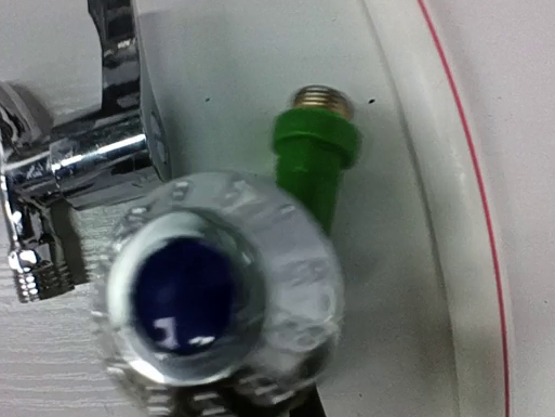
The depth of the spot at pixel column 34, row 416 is 10.3 cm.
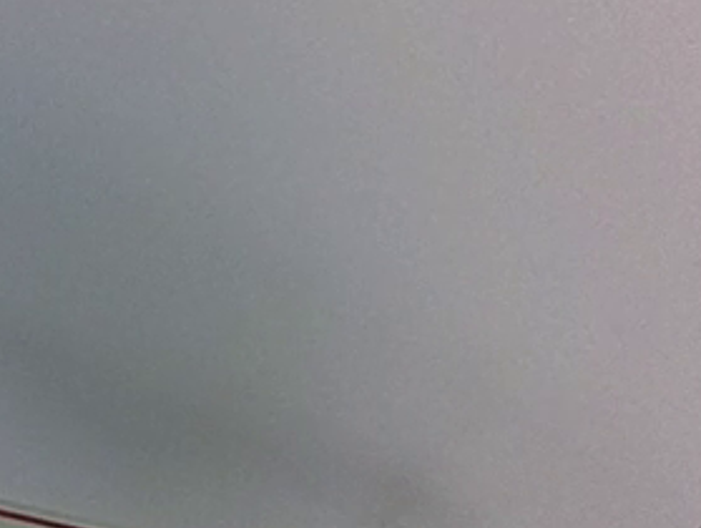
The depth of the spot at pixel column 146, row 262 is 48.9 cm.
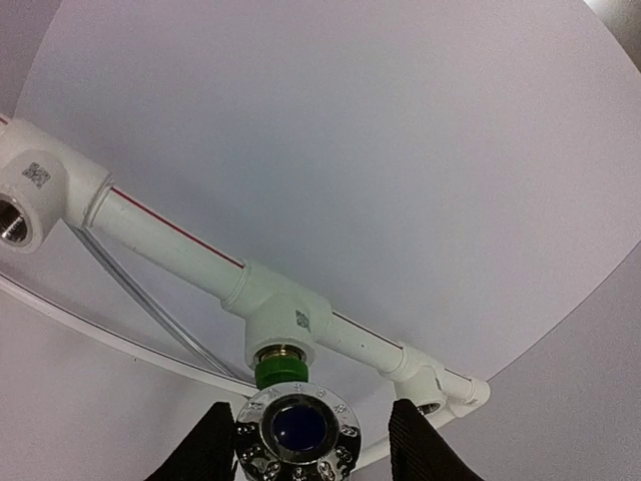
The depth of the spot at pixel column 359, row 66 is 44.0 cm.
